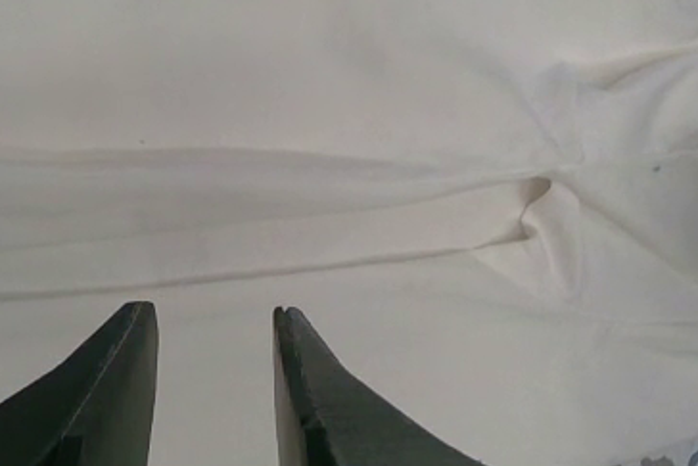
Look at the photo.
whats the distance to the white cloth at (x=204, y=71) from the gripper fingers
1. 11.7 centimeters
2. 22.6 centimeters

1

